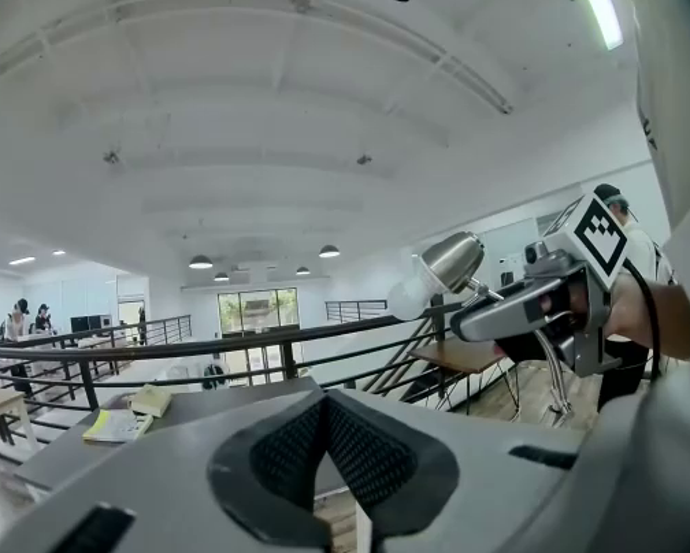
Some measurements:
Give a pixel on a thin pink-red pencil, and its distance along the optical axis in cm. There isn't a thin pink-red pencil in this view.
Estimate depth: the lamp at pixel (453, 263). 22 cm
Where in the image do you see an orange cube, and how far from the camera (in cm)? I can't find the orange cube in this picture.
